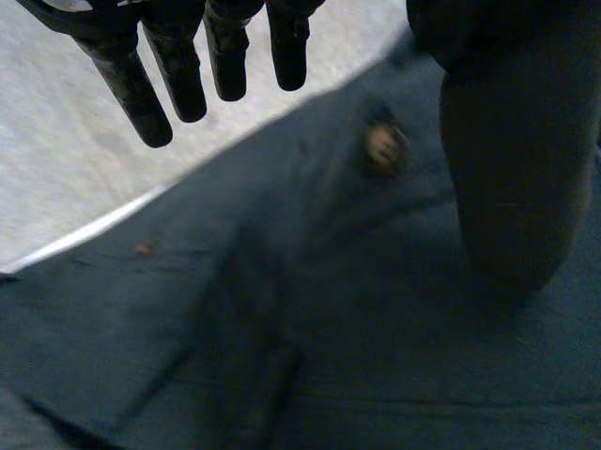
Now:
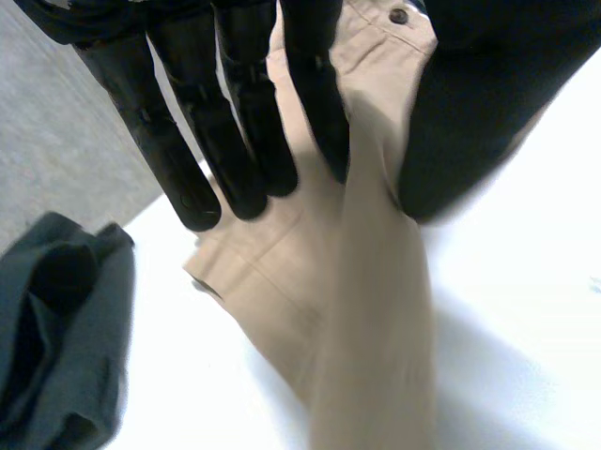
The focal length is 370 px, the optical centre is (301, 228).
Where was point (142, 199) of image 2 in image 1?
[90, 212]
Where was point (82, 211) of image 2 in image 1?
[17, 213]
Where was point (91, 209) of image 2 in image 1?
[28, 213]
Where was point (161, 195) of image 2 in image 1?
[114, 213]
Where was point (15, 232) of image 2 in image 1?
out of view
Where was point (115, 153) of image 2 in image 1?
[72, 159]
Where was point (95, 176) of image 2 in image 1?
[43, 179]
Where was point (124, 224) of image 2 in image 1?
[63, 236]
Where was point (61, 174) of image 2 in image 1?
[3, 169]
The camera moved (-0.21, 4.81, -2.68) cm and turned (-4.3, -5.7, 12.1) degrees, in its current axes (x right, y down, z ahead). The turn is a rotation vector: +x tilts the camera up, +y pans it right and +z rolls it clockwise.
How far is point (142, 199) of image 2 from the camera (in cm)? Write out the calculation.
Same point in image 1: (90, 212)
Lens distortion: small
Without the rotation = (90, 212) rotated by (4.3, 5.7, -12.1) degrees = (134, 225)
Parallax in y = 225 − 199 = 26 px
Pixels from centre = 225 − 228 = -3 px
Depth = (focal length × move down − pixels from centre × move ahead) ÷ parallax = (370 × 4.81 − (-3) × (-2.68)) ÷ 26 = (1779.7 − 8.04) ÷ 26 = 1771.66 ÷ 26 = 68.1 cm
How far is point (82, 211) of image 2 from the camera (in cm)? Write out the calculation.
Same point in image 1: (17, 213)
Lens distortion: small
Without the rotation = (17, 213) rotated by (4.3, 5.7, -12.1) degrees = (71, 240)
Parallax in y = 240 − 211 = 29 px
Pixels from centre = 240 − 228 = 12 px
Depth = (focal length × move down − pixels from centre × move ahead) ÷ parallax = (370 × 4.81 − 12 × (-2.68)) ÷ 29 = (1779.7 − (-32.16)) ÷ 29 = 1811.86 ÷ 29 = 62.5 cm
